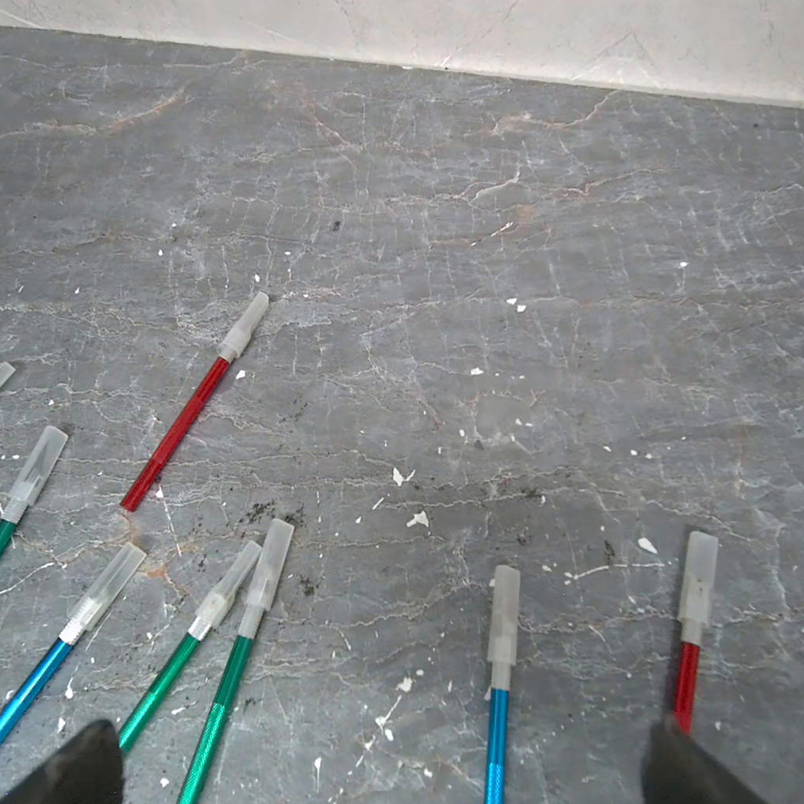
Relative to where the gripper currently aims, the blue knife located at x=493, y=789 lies 0.041 meters to the right and 0.122 meters down.
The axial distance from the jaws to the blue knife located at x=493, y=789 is 0.070 meters.
